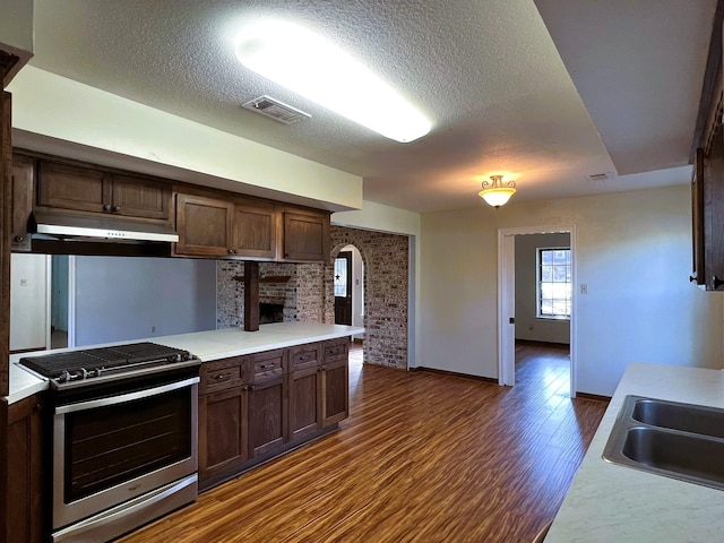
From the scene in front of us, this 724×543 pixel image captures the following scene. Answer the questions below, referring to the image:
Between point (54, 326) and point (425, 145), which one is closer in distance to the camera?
point (425, 145)

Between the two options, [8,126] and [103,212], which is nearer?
[8,126]

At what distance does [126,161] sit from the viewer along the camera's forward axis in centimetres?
225

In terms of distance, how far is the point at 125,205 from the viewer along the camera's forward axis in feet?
7.91

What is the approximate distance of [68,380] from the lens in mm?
1999

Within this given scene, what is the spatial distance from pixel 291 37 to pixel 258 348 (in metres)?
2.08

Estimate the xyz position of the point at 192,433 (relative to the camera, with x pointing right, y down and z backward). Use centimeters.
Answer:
(-108, 104, -254)

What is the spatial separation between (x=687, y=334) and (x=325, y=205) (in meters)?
3.98

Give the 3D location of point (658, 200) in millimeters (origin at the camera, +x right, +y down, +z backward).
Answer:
(3216, -766, -4305)

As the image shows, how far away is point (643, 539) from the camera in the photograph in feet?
3.00

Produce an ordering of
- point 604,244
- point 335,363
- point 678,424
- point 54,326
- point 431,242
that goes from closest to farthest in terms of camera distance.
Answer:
point 678,424, point 335,363, point 604,244, point 431,242, point 54,326

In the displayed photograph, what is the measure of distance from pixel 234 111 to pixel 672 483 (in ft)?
8.23

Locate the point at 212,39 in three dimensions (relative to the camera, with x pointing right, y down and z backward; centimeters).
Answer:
(-60, -93, -159)

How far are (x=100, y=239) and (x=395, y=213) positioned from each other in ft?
12.5

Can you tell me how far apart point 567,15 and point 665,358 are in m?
4.47

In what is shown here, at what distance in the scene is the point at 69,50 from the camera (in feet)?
5.55

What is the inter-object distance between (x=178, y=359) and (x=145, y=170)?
1176mm

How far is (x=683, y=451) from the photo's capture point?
57.3 inches

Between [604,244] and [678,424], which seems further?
[604,244]

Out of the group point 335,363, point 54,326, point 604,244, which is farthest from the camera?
point 54,326

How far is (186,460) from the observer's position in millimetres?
2498

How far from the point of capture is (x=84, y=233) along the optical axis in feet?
7.03

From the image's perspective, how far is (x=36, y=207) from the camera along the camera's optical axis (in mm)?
2053
